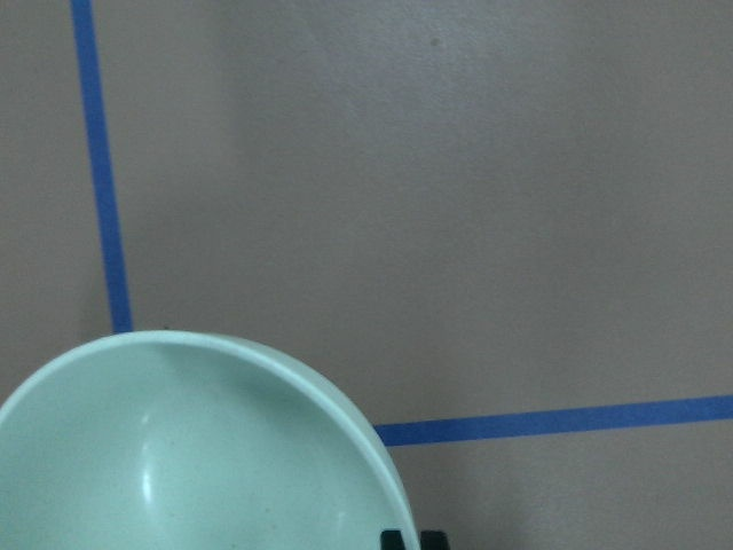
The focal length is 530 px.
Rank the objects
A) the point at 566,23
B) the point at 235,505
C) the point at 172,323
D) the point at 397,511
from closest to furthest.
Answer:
the point at 397,511
the point at 235,505
the point at 566,23
the point at 172,323

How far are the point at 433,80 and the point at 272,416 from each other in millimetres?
154

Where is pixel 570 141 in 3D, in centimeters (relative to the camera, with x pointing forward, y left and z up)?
(22.4, -8.7, 5.6)

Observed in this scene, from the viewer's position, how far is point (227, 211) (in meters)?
0.240

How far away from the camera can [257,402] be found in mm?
190

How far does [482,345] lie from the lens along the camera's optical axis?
0.231m

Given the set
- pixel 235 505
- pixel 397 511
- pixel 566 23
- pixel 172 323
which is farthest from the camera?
pixel 172 323

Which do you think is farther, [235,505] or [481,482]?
[481,482]

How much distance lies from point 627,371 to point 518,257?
0.220ft

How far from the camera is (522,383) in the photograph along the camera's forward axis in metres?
0.229

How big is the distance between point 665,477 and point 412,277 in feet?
0.451

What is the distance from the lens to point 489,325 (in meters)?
0.230

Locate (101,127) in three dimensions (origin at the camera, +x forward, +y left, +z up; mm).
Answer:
(245, 123, 67)

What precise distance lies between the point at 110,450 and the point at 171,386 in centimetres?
3.2

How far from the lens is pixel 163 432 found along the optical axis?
195mm

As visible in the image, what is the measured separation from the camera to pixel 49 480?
18.0cm

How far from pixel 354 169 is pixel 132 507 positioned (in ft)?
0.524

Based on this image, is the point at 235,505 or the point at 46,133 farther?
the point at 46,133

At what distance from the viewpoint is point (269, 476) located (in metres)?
0.193

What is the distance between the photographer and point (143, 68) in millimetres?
241

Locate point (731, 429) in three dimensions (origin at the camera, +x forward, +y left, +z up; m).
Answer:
(0.222, -0.154, -0.066)

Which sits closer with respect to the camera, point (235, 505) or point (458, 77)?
point (235, 505)

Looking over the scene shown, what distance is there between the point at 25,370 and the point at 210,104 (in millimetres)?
155
